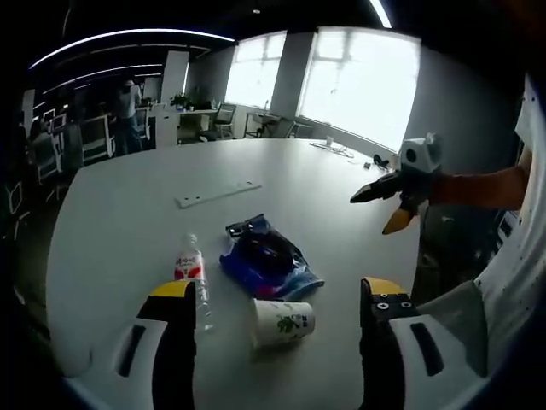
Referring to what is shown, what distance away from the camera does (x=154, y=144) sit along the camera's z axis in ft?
7.826

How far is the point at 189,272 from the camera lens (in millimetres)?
224

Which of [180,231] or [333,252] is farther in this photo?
[333,252]

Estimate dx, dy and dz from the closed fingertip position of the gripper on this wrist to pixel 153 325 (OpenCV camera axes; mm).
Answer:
(-53, 4, -74)

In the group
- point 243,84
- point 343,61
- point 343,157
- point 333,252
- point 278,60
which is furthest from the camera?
point 243,84

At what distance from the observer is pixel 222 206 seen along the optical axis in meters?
0.477

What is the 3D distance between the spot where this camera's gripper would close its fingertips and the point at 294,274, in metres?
0.177

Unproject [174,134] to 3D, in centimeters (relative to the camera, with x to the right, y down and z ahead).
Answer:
(-180.2, -118.4, 258.1)

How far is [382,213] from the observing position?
2.080ft

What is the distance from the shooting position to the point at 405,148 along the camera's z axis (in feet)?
0.805

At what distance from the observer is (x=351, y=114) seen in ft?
7.236

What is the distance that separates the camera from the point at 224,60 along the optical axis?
3.616 m

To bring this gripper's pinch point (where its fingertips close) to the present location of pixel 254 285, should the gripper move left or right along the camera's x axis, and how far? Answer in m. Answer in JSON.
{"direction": "left", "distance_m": 0.036}

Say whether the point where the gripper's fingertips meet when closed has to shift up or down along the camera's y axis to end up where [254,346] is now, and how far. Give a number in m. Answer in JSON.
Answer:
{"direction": "down", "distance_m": 0.155}

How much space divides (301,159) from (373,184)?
0.754 m

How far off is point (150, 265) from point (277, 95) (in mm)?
3387

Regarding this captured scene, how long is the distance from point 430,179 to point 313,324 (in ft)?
0.945

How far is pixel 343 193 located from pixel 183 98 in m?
3.580

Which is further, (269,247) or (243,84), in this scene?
(243,84)

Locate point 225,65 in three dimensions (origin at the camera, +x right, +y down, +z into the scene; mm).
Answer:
(-1421, -3700, 3646)

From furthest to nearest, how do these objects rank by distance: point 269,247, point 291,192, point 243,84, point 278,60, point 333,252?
point 243,84
point 278,60
point 291,192
point 333,252
point 269,247

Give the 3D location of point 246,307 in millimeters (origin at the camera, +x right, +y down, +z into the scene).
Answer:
(-52, 168, 250)

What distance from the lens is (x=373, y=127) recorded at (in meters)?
2.049

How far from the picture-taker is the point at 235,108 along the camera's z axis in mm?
2839

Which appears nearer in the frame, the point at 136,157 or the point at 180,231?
the point at 180,231

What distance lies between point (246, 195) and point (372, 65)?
261.8 centimetres

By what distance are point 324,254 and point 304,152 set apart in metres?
0.921
